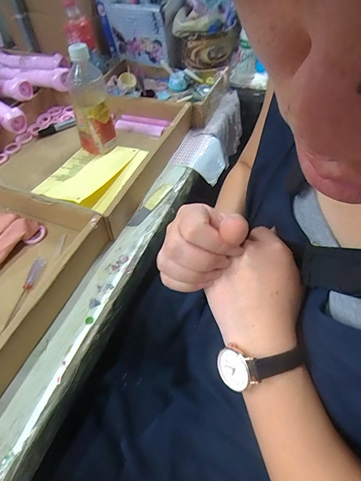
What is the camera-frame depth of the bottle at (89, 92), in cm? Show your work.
Edge pixels: (76, 42), (101, 154)
Physical span across the view: about 21.1 cm
Apparent span = sqrt((101 - 76)^2 + (154 - 42)^2) = 115 px
Focal length: about 300 px
Distance = focal length * physical span / apparent span = 300 * 21.1 / 115 = 55.0 cm
